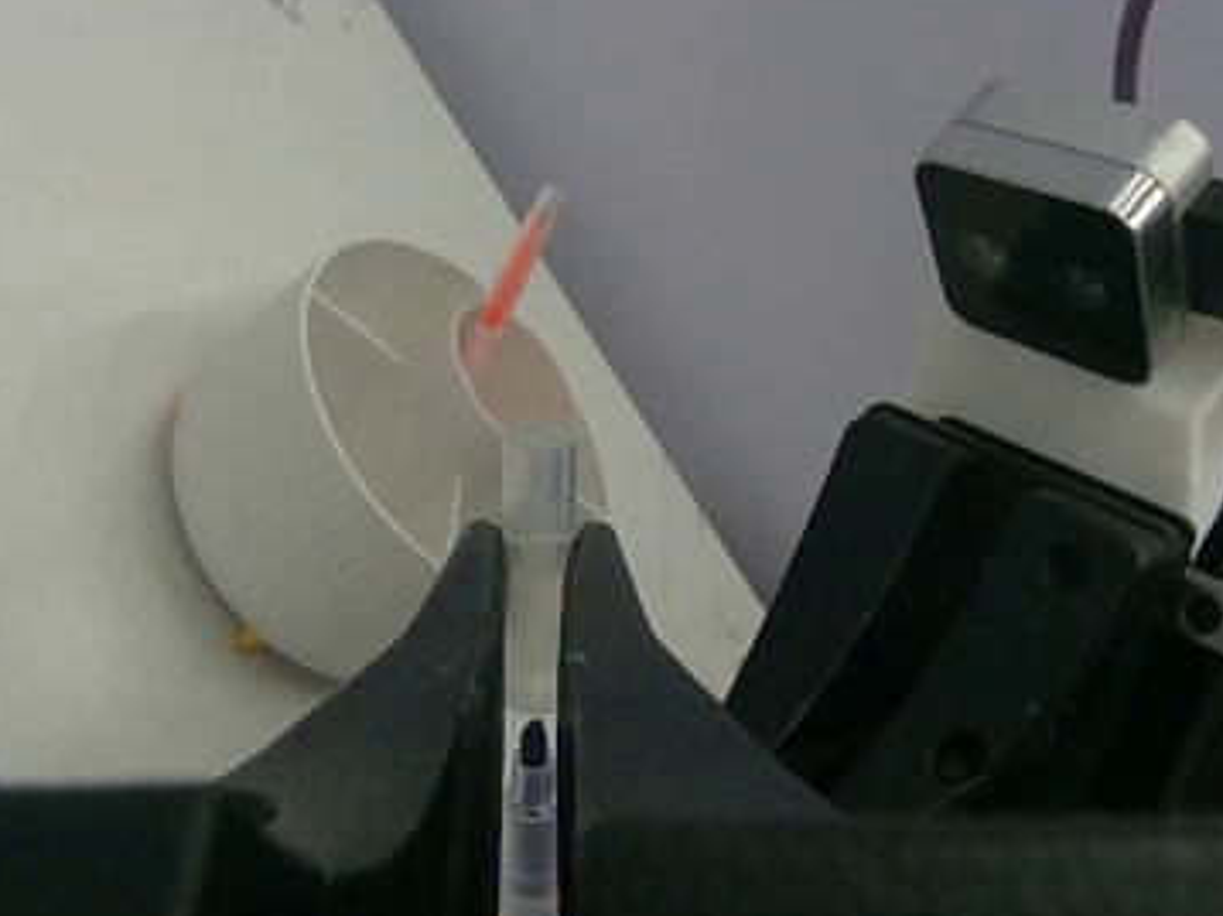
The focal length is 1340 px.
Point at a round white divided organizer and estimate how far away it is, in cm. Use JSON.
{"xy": [329, 531], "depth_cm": 41.9}
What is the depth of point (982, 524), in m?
0.224
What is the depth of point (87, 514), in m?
0.443
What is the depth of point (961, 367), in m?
0.239
